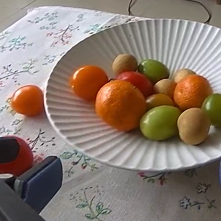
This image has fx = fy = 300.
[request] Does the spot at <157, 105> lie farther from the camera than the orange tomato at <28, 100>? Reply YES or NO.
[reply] NO
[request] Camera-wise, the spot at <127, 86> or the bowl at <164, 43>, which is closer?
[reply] spot at <127, 86>
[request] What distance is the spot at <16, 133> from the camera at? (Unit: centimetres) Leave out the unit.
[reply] 29.9
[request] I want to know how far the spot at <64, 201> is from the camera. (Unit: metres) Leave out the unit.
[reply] 0.236
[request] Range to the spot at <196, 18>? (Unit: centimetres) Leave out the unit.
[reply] 107.4
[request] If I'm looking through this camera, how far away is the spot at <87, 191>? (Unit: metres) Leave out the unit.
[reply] 0.241
